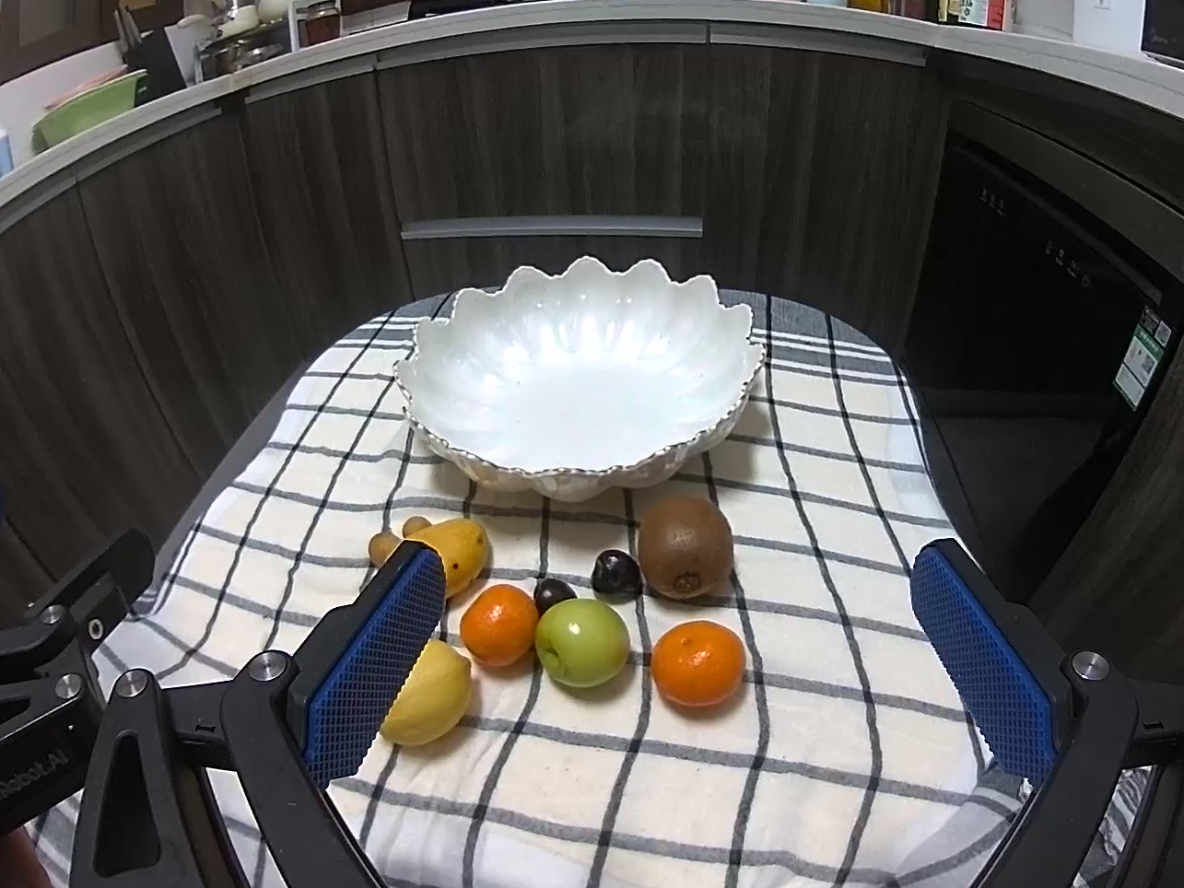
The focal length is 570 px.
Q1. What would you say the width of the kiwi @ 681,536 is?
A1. 5cm

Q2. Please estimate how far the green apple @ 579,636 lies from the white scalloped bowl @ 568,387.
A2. 26cm

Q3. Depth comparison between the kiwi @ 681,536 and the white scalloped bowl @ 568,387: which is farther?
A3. the white scalloped bowl

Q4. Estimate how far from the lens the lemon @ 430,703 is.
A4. 22cm

